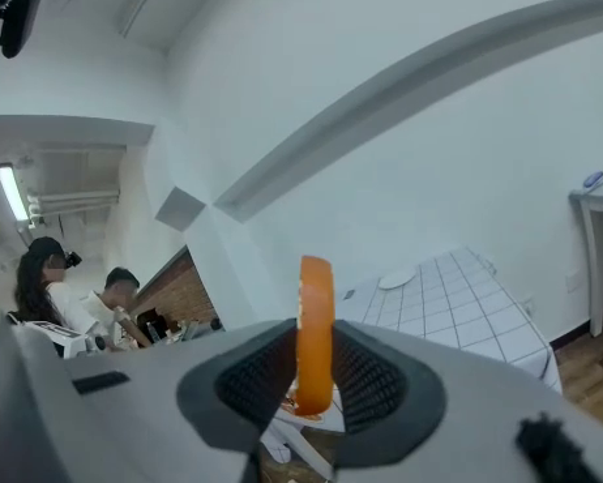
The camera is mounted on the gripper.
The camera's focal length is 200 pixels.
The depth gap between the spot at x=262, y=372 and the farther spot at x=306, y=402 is 24 millimeters.
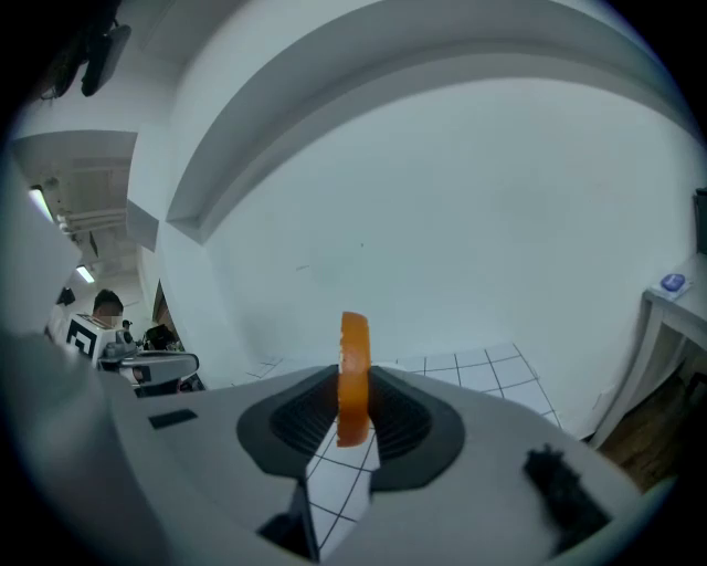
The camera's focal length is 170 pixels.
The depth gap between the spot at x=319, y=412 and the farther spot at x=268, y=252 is 379 millimeters.
